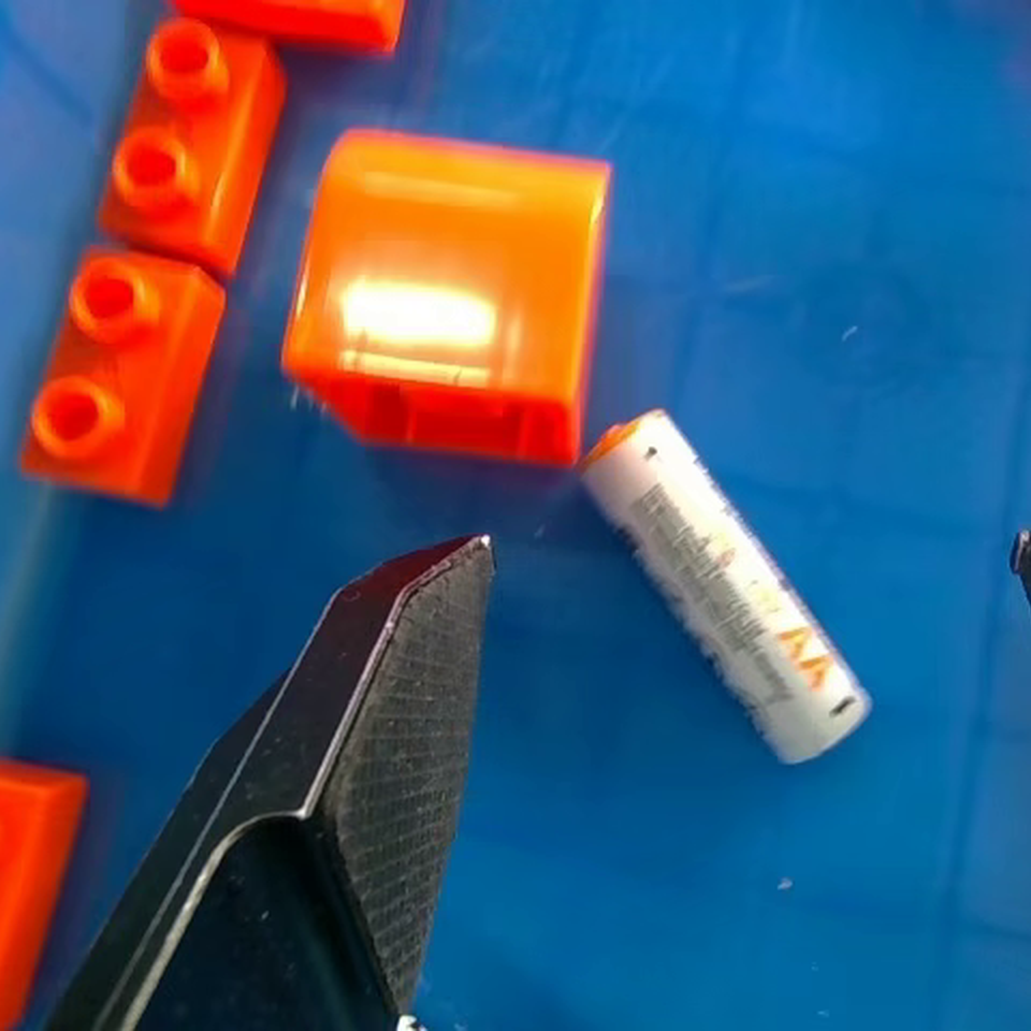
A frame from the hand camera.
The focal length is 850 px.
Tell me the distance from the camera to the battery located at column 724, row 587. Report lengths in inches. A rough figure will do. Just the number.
5

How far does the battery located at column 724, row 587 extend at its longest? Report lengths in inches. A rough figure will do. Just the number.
2

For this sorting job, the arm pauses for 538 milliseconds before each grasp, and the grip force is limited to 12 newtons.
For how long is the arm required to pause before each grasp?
538 milliseconds.

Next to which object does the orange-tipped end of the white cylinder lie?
It lies next to a glossy orange block with a rounded edge.

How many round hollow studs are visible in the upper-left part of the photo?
Four studs.

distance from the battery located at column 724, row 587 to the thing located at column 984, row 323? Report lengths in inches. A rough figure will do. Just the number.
3

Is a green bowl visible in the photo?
No, there is no green bowl visible in the photo.

